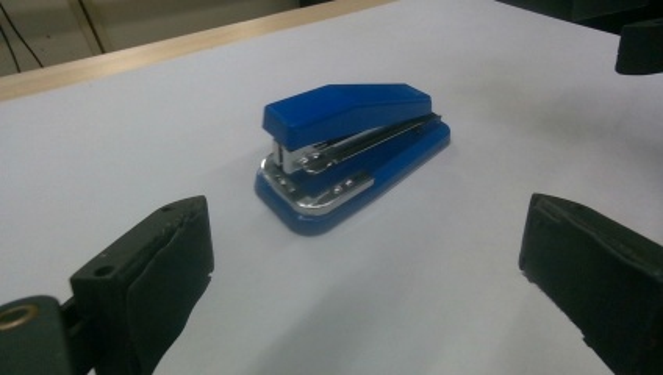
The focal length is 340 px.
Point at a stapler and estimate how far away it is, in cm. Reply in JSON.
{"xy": [376, 128], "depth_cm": 20.0}
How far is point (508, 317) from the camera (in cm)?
15.0
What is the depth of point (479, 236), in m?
0.181
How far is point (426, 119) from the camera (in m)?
0.221
